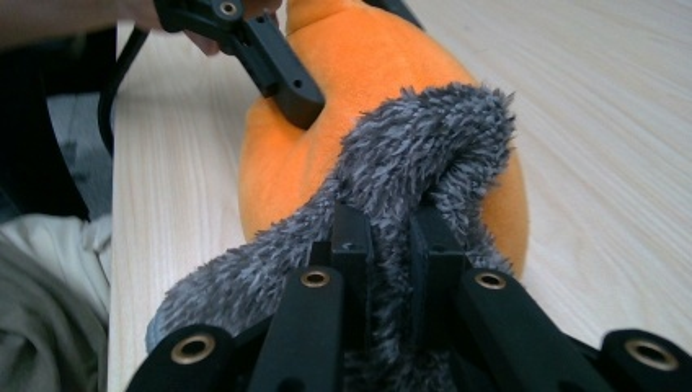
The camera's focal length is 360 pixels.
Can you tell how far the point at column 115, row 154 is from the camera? About 25.8 centimeters
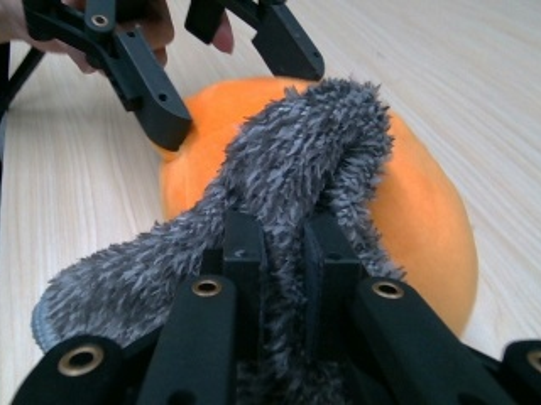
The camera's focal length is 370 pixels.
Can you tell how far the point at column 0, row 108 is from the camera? About 28.7 centimeters
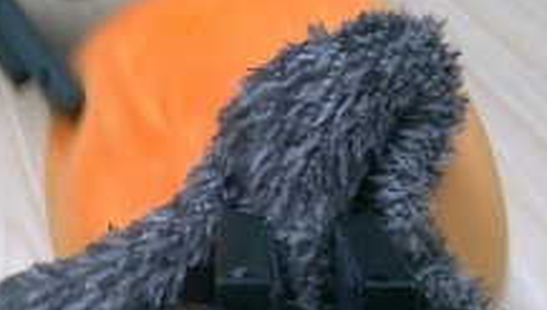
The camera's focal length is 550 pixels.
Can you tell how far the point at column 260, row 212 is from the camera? About 8.8 centimeters
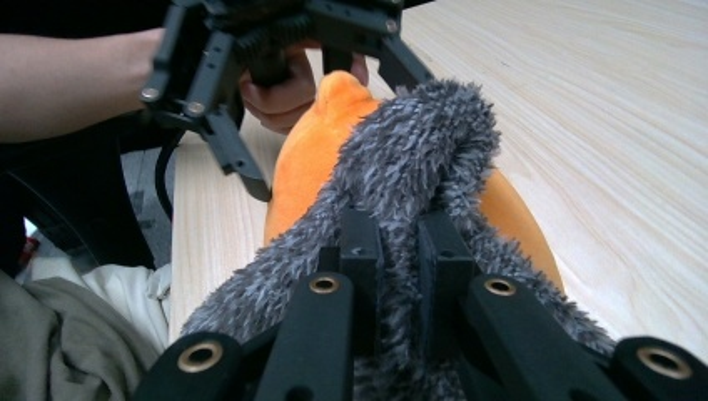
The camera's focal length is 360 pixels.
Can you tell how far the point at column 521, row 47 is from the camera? About 39.4 centimeters
